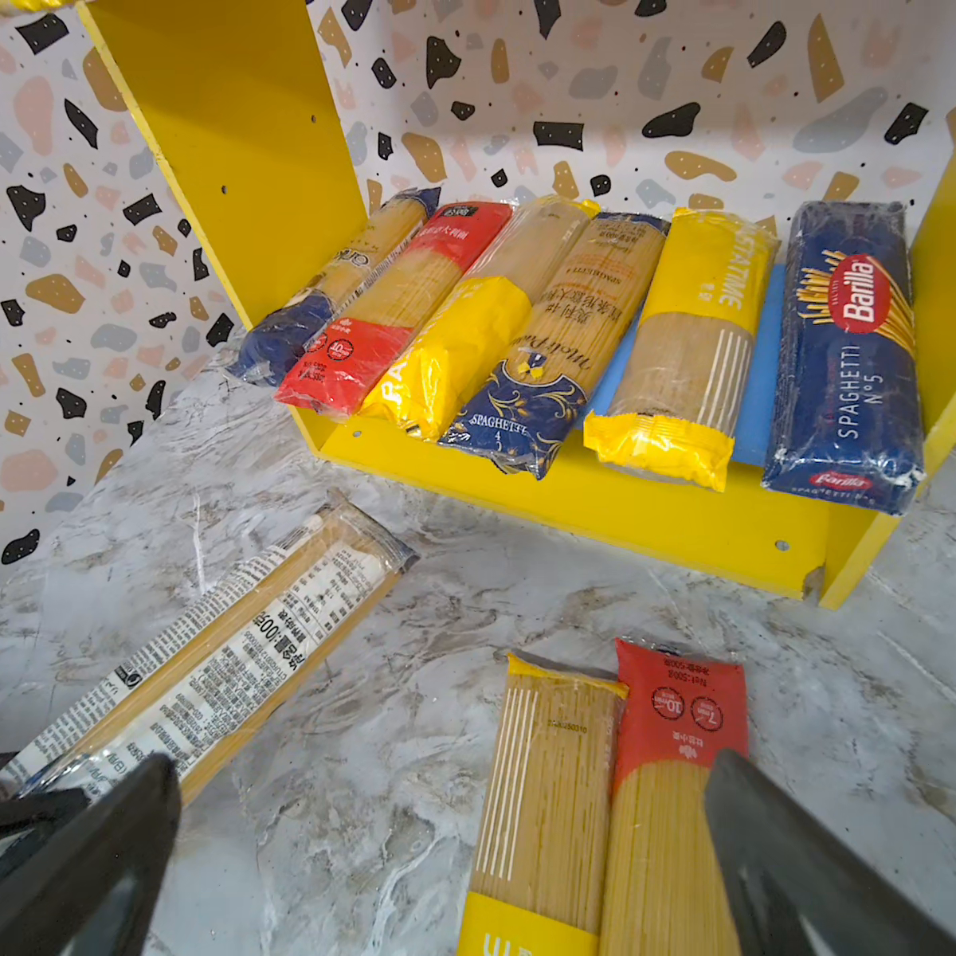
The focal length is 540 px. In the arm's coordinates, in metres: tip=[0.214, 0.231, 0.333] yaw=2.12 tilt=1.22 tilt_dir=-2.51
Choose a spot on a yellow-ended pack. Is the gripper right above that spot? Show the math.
Yellow-ended pack: pixel (452, 353)
Where the gripper would land: (552, 928)
Error right in the picture ≈ -0.016 m
Error up in the picture ≈ 0.296 m
Picture right, in the arm's axes = (cos(yaw), sin(yaw)) = (cos(2.12), sin(2.12)) = (-0.522, 0.853)
Picture up, in the arm's axes = (-sin(yaw), cos(yaw)) = (-0.853, -0.522)
Move = error right × picture right + error up × picture up = -0.016 × (-0.522, 0.853) + 0.296 × (-0.853, -0.522) = (-0.244, -0.168) m
New position = tip + move = (0.214, 0.231) + (-0.244, -0.168) = (-0.030, 0.063) m
Distance to move = √((-0.244)² + (-0.168)²) = 0.296 m
Lined up (within 0.02 m)? 0.296 ≥ 0.02, so no
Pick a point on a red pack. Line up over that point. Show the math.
Red pack: pixel (687, 705)
Where the gripper would land: (552, 928)
Error right in the picture ≈ 0.105 m
Error up in the picture ≈ 0.107 m
Picture right, in the arm's axes = (cos(yaw), sin(yaw)) = (cos(2.12), sin(2.12)) = (-0.522, 0.853)
Picture up, in the arm's axes = (-sin(yaw), cos(yaw)) = (-0.853, -0.522)
Move = error right × picture right + error up × picture up = 0.105 × (-0.522, 0.853) + 0.107 × (-0.853, -0.522) = (-0.146, 0.034) m
New position = tip + move = (0.214, 0.231) + (-0.146, 0.034) = (0.068, 0.265) m
Distance to move = √((-0.146)² + 0.034²) = 0.150 m
Already lined up (within 0.02 m)? 0.150 ≥ 0.02, so no
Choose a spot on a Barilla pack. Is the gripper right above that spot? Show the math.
Barilla pack: pixel (846, 440)
Where the gripper would land: (552, 928)
Error right in the picture ≈ 0.188 m
Error up in the picture ≈ 0.171 m
Picture right, in the arm's axes = (cos(yaw), sin(yaw)) = (cos(2.12), sin(2.12)) = (-0.522, 0.853)
Picture up, in the arm's axes = (-sin(yaw), cos(yaw)) = (-0.853, -0.522)
Move = error right × picture right + error up × picture up = 0.188 × (-0.522, 0.853) + 0.171 × (-0.853, -0.522) = (-0.244, 0.071) m
New position = tip + move = (0.214, 0.231) + (-0.244, 0.071) = (-0.030, 0.302) m
Distance to move = √((-0.244)² + 0.071²) = 0.254 m
Lined up (within 0.02 m)? 0.254 ≥ 0.02, so no
